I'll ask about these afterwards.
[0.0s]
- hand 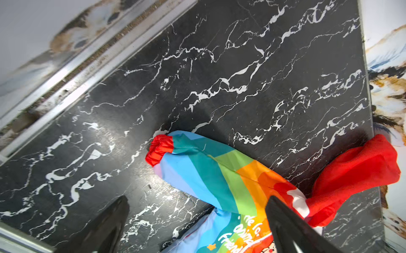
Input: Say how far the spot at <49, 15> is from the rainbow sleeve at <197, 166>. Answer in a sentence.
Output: The distance separating the spot at <49, 15> and the rainbow sleeve at <197, 166> is roughly 26.3 centimeters.
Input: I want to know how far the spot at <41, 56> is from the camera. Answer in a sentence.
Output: The distance from the camera to the spot at <41, 56> is 18.4 centimeters.
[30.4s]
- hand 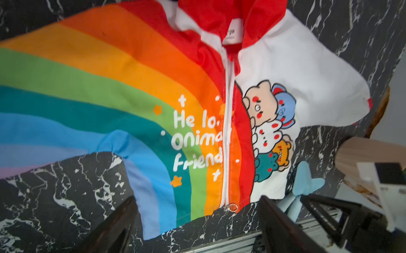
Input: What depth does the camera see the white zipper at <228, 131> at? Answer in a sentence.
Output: From where the picture was taken, the white zipper at <228, 131> is about 26.6 centimeters away.
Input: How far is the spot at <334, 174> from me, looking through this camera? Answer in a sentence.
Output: The camera sees the spot at <334, 174> at a depth of 46.8 centimeters.
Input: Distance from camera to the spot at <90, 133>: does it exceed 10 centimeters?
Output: Yes
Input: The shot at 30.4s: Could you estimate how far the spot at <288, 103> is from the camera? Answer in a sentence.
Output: The picture puts the spot at <288, 103> at a depth of 28.8 centimeters.
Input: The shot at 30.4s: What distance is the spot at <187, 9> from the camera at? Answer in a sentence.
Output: The depth of the spot at <187, 9> is 18.0 centimeters.
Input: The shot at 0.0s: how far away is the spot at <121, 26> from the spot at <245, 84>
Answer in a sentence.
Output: The direct distance between the spot at <245, 84> and the spot at <121, 26> works out to 20.3 centimeters.
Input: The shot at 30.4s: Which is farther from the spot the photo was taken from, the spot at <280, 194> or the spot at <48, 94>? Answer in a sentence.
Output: Out of the spot at <280, 194> and the spot at <48, 94>, the one further from the camera is the spot at <280, 194>.
